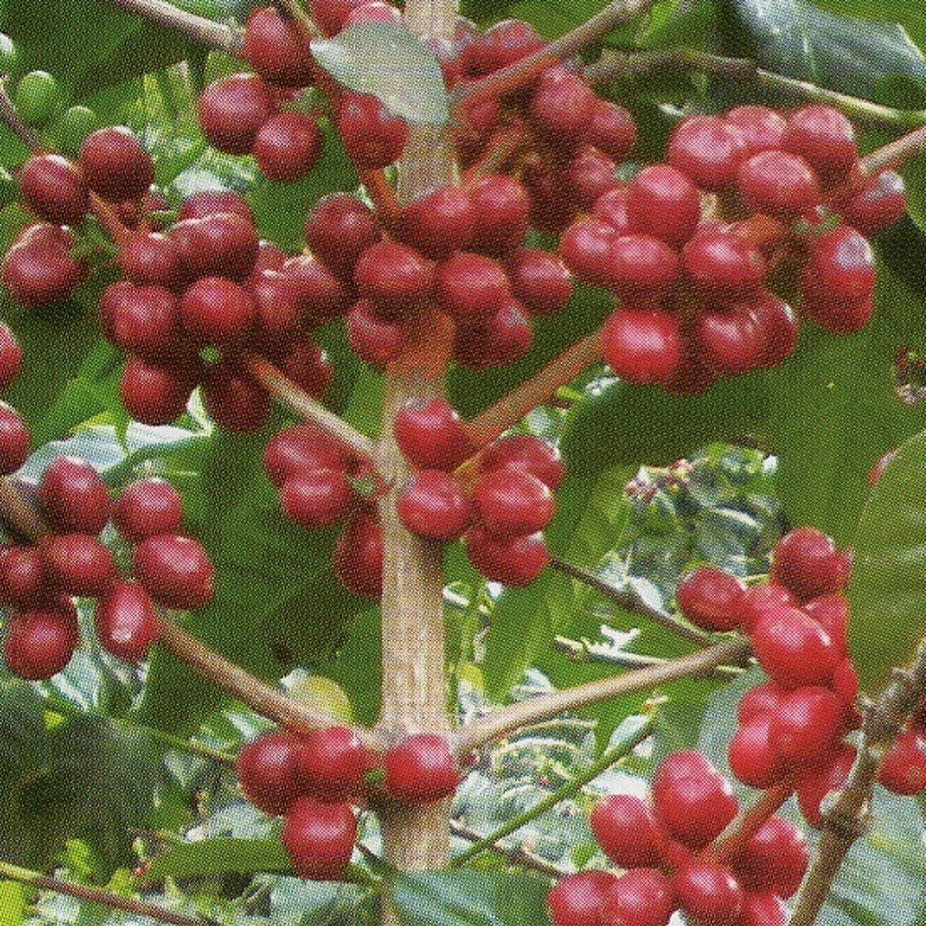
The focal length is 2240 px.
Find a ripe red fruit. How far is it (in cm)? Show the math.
Position in the image: (793, 649)
Edge pixels: (758, 620), (830, 677)
Size in the image = sqrt((830 - 758)^2 + (677 - 620)^2) = 92 px
True size ≈ 1.5 cm
Depth = focal length * true size / size in the image = 2240 * 1.5 / 92 = 36.5 cm
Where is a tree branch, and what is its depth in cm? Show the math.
Position in the image: (598, 692)
Edge pixels: (453, 739), (746, 645)
Size in the image = sqrt((746 - 453)^2 + (739 - 645)^2) = 308 px
True size ≈ 5.7 cm
Depth = focal length * true size / size in the image = 2240 * 5.7 / 308 = 41.5 cm
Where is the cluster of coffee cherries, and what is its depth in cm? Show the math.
Position in the image: (337, 787)
Edge pixels: (251, 802), (457, 766)
Size in the image = sqrt((457 - 251)^2 + (802 - 766)^2) = 209 px
True size ≈ 3.7 cm
Depth = focal length * true size / size in the image = 2240 * 3.7 / 209 = 39.7 cm
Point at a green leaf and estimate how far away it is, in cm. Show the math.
Position in the image: (221, 857)
Edge pixels: (150, 866), (285, 852)
Size in the image = sqrt((285 - 150)^2 + (866 - 852)^2) = 136 px
True size ≈ 2.6 cm
Depth = focal length * true size / size in the image = 2240 * 2.6 / 136 = 42.8 cm
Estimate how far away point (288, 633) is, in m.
0.542
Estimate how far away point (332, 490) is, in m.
0.418
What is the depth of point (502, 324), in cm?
42.1
